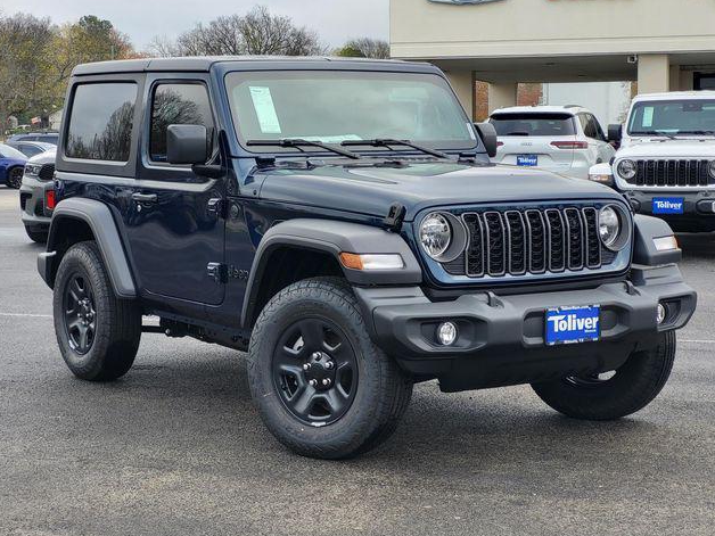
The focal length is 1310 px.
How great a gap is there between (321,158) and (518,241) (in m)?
1.33

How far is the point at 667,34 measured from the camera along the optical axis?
3343 cm

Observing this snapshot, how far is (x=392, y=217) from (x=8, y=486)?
6.53ft

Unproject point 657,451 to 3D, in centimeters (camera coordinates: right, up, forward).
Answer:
(140, -86, 613)

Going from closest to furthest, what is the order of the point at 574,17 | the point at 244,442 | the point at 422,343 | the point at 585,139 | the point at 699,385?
the point at 422,343, the point at 244,442, the point at 699,385, the point at 585,139, the point at 574,17

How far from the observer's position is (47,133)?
55.1 metres

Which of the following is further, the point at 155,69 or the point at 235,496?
the point at 155,69

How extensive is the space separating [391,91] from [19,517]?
10.6ft

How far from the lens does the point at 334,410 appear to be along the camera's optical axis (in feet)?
19.0

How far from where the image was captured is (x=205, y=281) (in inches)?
264

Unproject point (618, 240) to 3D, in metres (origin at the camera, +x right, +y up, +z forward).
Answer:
(1.22, 0.13, 6.12)

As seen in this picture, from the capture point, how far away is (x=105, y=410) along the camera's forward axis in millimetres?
7122

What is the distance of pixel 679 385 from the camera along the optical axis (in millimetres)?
7683

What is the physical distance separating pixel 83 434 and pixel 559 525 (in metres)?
2.67

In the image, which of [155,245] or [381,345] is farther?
[155,245]

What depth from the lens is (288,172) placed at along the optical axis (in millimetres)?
6388

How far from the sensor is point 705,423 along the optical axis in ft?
21.9

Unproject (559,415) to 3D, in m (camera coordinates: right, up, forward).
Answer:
(1.07, -0.78, 6.93)

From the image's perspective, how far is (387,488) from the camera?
5499 mm

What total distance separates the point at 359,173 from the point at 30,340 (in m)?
4.09

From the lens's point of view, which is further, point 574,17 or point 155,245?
point 574,17

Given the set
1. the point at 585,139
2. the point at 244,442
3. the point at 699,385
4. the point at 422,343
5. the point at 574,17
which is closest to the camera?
the point at 422,343

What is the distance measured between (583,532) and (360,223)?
1.67m
